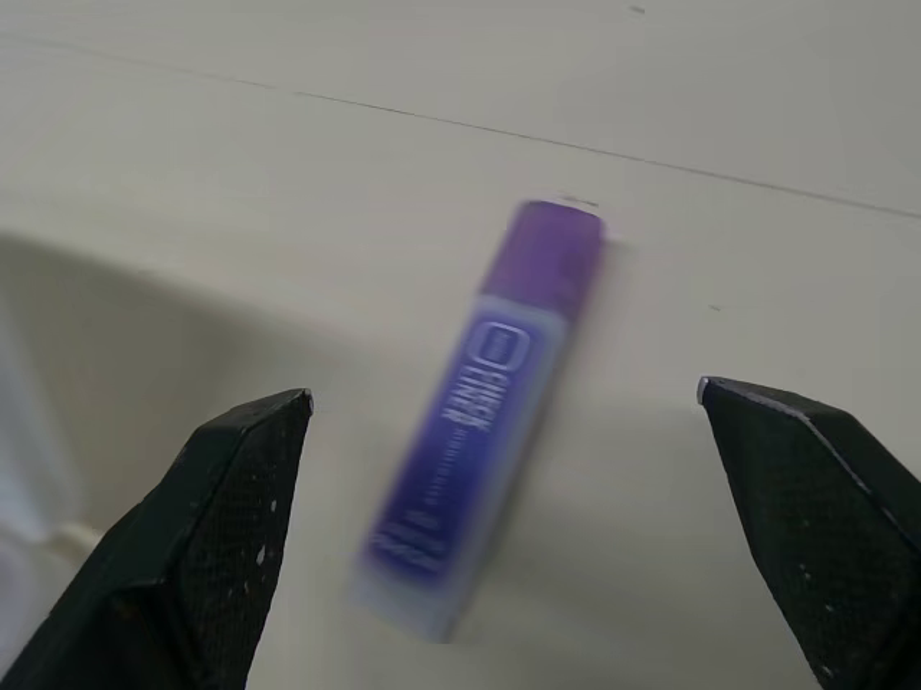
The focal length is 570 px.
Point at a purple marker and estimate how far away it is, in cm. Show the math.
Location: (484, 410)
Opposite edges: (394, 620), (580, 210)
Span in pixels = √((580 - 394)² + (620 - 210)²) = 450 px
Real span ≈ 11.5 cm
Distance = focal length · real span / span in pixels = 570 · 11.5 / 450 = 14.6 cm
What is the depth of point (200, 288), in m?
0.182
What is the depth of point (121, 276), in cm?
18.9
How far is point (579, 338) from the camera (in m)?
0.152
